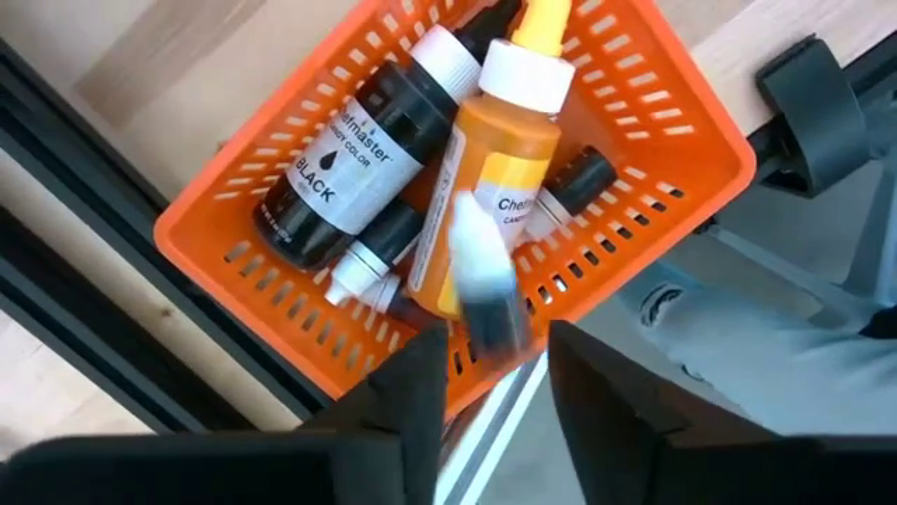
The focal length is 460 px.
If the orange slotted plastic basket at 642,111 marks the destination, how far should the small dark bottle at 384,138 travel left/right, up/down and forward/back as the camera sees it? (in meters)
0.094 metres right, 0.013 metres up, 0.011 metres forward.

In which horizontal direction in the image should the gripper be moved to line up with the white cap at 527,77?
Right.

